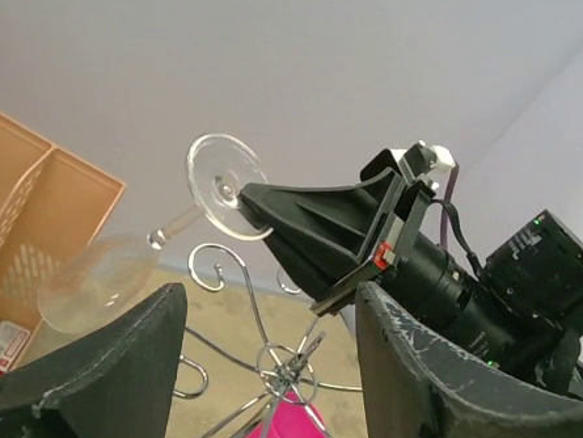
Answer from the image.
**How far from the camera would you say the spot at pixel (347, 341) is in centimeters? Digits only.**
112.5

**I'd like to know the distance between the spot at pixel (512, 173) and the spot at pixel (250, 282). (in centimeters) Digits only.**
56.8

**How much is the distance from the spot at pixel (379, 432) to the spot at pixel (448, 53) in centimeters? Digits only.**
85.8

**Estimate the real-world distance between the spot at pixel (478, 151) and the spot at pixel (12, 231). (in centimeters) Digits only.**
86.8

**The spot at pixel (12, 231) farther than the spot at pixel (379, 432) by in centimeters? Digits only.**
46.8

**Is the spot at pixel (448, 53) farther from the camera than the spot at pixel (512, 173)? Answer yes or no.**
No

